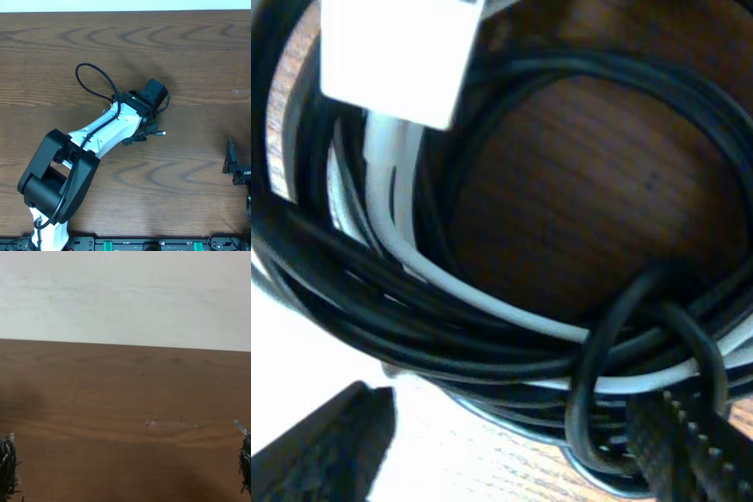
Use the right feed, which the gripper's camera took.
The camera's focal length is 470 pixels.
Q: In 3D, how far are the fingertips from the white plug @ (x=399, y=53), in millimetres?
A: 71 mm
